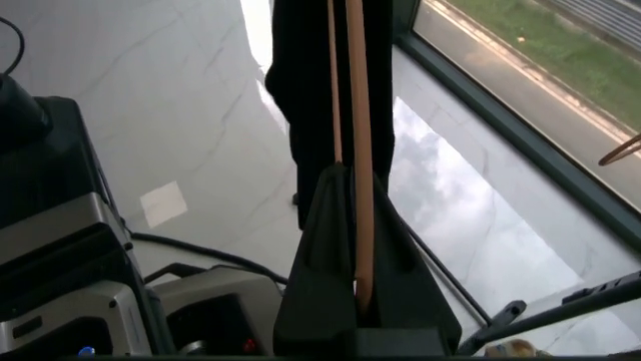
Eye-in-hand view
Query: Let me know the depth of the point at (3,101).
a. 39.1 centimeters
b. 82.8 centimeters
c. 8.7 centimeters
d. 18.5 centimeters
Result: a.
